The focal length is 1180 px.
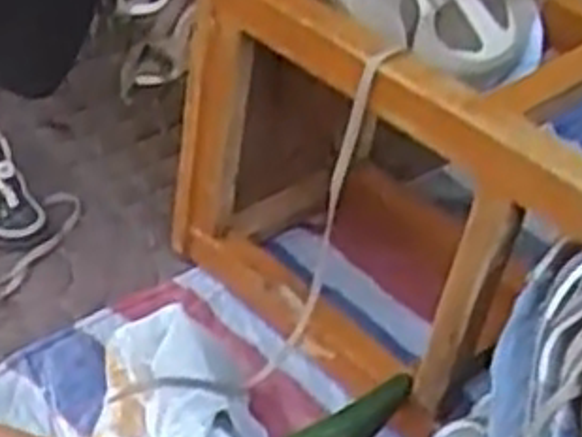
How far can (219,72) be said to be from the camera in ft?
3.17

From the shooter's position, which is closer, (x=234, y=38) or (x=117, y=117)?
(x=234, y=38)

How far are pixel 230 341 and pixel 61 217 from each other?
0.708 feet

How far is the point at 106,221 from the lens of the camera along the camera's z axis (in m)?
1.15

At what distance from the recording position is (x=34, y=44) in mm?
993

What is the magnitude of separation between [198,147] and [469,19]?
0.26 metres

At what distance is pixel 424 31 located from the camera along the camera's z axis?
0.89 meters

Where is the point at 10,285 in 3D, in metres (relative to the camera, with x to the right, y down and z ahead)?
(-0.255, 0.061, 1.058)

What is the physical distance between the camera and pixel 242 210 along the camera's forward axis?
112.8 centimetres

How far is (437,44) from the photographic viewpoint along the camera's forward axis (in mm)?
896

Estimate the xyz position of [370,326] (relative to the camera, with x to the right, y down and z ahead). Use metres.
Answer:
(0.068, 0.095, 1.051)

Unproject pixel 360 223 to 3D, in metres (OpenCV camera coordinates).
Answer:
(0.067, 0.005, 1.183)

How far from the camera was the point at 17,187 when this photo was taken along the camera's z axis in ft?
3.66

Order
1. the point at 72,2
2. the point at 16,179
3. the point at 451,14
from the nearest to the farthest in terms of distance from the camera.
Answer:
the point at 451,14, the point at 72,2, the point at 16,179

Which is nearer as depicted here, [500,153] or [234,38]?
[500,153]

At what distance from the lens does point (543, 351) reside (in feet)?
2.56

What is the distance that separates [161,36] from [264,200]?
202 mm

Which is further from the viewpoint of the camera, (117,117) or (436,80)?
(117,117)

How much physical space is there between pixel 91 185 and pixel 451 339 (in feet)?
1.47

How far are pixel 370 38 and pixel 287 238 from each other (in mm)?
321

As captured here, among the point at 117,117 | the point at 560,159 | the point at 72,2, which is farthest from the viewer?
the point at 117,117

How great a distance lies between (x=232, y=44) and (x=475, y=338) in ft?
0.96

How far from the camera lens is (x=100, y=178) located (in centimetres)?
118.5
